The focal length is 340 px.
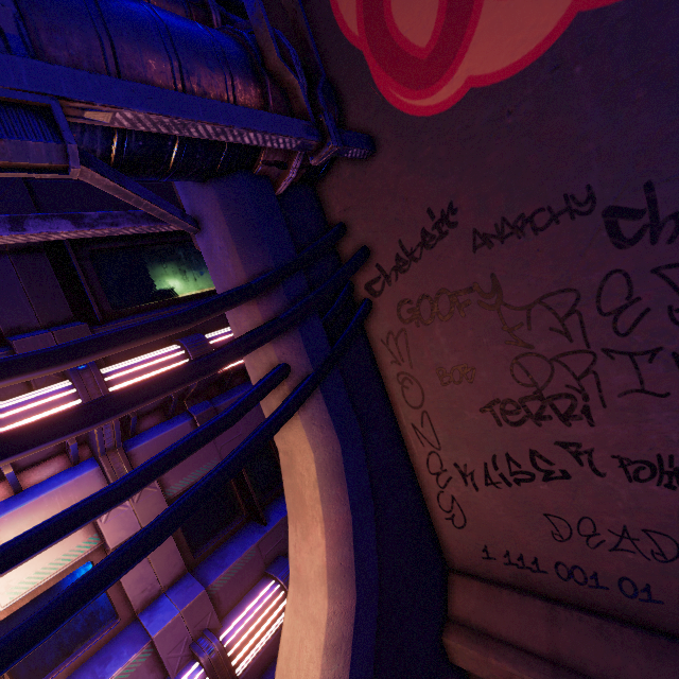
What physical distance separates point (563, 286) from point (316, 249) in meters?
2.72

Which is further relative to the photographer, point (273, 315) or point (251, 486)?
point (251, 486)

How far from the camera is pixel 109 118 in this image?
2.10 meters

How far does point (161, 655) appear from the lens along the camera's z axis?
5.07 metres

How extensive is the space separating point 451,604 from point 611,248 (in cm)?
551

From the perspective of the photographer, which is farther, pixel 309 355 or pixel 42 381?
pixel 42 381

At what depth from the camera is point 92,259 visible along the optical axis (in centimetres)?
605

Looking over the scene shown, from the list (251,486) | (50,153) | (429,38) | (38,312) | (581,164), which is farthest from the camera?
(251,486)

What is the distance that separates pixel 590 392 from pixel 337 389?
8.80 feet

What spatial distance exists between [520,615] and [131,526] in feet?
18.8

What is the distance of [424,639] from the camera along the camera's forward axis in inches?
190

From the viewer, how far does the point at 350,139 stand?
12.4 ft

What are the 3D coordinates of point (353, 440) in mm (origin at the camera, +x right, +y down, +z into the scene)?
(176, 1242, 4160)

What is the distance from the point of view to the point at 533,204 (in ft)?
10.9

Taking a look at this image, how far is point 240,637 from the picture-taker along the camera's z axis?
5.55 meters

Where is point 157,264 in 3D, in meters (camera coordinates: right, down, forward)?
(-3.66, -1.51, 6.83)

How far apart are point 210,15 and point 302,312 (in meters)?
3.58

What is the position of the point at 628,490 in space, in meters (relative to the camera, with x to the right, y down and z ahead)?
(3.04, 1.59, 3.57)

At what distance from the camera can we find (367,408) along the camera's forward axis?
4.82 metres

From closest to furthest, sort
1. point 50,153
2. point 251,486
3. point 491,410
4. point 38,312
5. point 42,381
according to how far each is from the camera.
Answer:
point 50,153 → point 491,410 → point 42,381 → point 38,312 → point 251,486

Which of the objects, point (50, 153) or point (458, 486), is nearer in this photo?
point (50, 153)

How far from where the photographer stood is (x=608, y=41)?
2.68 meters

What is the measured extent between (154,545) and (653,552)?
4.87 m
